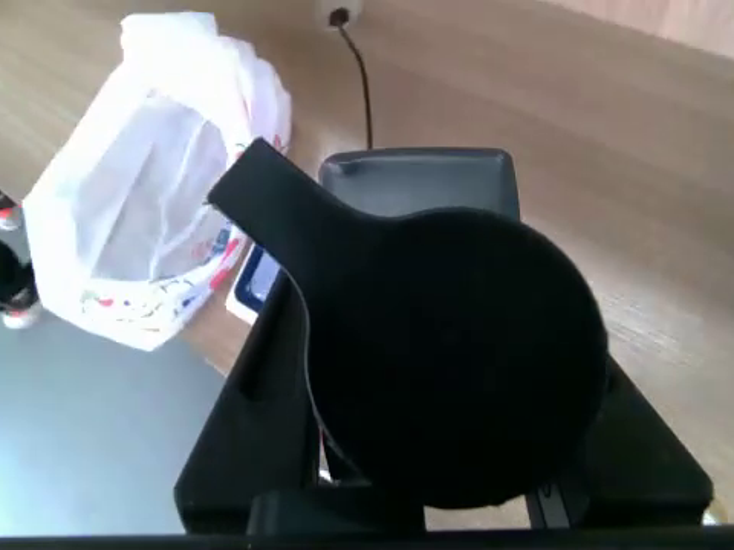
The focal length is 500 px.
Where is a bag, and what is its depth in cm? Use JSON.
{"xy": [135, 245], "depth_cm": 55.7}
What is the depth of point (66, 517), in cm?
133.1
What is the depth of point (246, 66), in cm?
46.8
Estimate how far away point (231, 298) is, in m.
0.437
